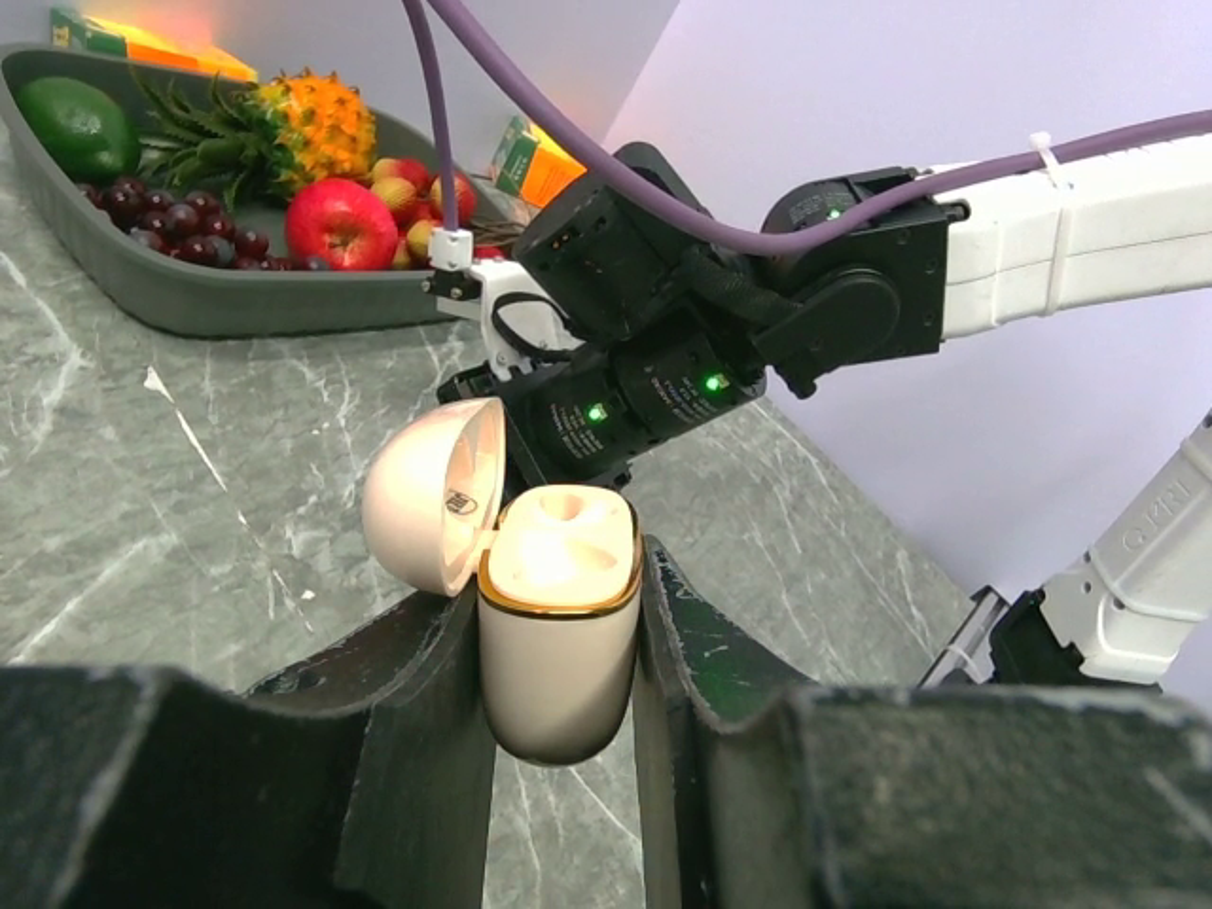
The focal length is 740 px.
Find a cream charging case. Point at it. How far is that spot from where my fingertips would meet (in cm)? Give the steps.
Where the fingertips would meet: pixel (574, 547), depth ≈ 14.9 cm
Cream charging case: pixel (553, 559), depth ≈ 10.9 cm
Forward = object depth − fingertip depth = 10.9 − 14.9 = -4.0 cm
Right of the fingertips ≈ -0.1 cm
Down from the fingertips ≈ -0.3 cm
Total distance = √(forward² + right² + down²) = √((-4.0)² + (-0.1)² + (-0.3)²) = 4.0 cm
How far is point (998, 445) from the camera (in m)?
0.734
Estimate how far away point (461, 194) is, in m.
0.603
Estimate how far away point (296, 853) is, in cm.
4.8
